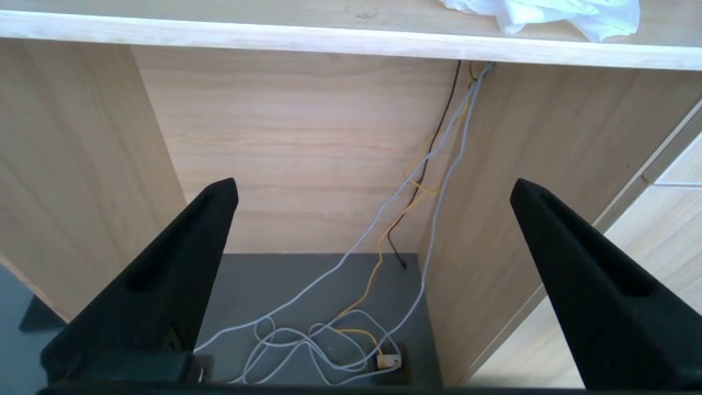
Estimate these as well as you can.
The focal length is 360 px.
Report the point-to-point distance between point 400,31 and point 59,27. Report lengths in centimetres. No need to be exact. Tell me briefly.
Best guess: 23 cm.

What's the 3D distance point 257,151 to point 555,106? Report lengths in centimetres. No need to be exact. Tell me briefly.
Close to 66 cm.

How much farther away does point 448,362 sit than point 555,106? Report lengths in centimetres. No need to be exact. Tell me briefly.
Something like 42 cm.

Based on this photo, what's the distance between point 418,362 and point 146,56? Report lengths in centimetres. No need to be exact. Tell me briefly.
100 cm or so.

Which of these two is further from the camera: point 146,56, point 418,362? Tell me briefly.
Point 418,362, by depth.

What distance is point 257,151 from the camera at? Report lengths in centimetres. No need to be exact. Tell me briefly.
Looks like 93 cm.

How far is point 400,31 from where the picture was taken? Report lengths in centimetres. No need to be exact. Tell me briefly.
26 cm.

